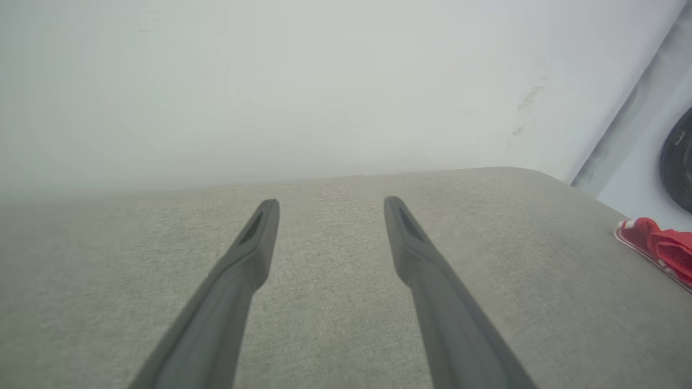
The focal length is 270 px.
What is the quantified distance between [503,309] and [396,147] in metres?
0.43

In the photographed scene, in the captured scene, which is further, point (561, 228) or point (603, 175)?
point (603, 175)

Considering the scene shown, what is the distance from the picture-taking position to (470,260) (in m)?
0.27

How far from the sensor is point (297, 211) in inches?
12.02

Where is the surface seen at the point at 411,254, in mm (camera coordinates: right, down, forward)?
(19, 20, 76)

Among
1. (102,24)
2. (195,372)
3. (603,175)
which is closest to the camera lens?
(195,372)

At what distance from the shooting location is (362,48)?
0.47 metres

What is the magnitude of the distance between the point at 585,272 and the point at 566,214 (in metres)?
0.14

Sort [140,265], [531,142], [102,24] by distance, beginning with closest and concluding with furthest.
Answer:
[140,265]
[102,24]
[531,142]

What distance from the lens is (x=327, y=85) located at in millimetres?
478

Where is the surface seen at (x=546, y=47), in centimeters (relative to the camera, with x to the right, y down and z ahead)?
(47.7, -32.4, 61.1)

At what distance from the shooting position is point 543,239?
31.5cm

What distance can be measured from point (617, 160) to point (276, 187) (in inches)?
45.66

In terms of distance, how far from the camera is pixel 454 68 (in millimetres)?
554

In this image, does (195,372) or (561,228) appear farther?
(561,228)

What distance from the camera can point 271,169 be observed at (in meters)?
0.52

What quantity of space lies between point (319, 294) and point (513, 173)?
0.46 metres

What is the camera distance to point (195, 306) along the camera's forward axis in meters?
0.06

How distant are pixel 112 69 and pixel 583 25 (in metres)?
0.97

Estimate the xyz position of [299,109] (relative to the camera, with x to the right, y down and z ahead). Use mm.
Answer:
(-81, -135, 483)

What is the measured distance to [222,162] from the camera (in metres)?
0.48

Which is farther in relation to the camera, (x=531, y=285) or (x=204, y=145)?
(x=204, y=145)

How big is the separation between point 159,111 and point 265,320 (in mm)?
380
